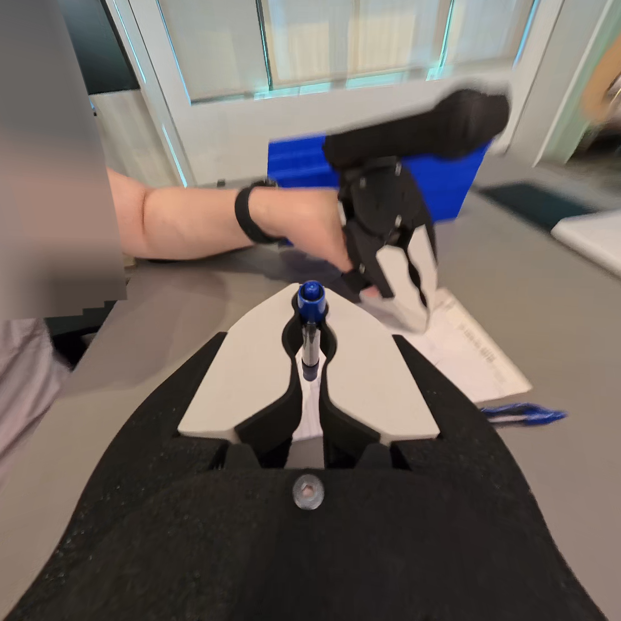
How far does the camera sit from the blue pen at (310, 329)?
Answer: 4.5 in.
At what distance from the camera does the blue bin at (443, 188) appear?
Answer: 14.2 in.
Guess how far point (579, 70) is from the lens.
Answer: 84.2 in.
In the actual world, the blue bin at (443, 188) is how far from the blue pen at (310, 329)?
Answer: 14.0 in.
How much further from the lens than point (22, 517) is point (139, 101)?
Answer: 72.1 in.
